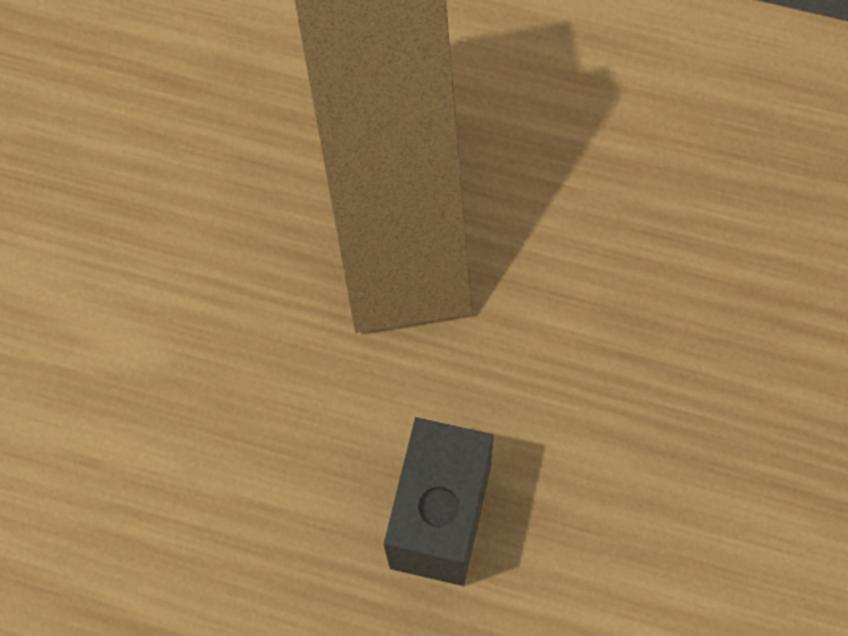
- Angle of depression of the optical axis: 70 deg
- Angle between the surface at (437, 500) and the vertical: 90 deg
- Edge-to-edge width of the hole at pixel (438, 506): 1.9cm
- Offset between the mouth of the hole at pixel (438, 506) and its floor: 0.6cm
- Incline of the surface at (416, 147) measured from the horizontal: 70 deg
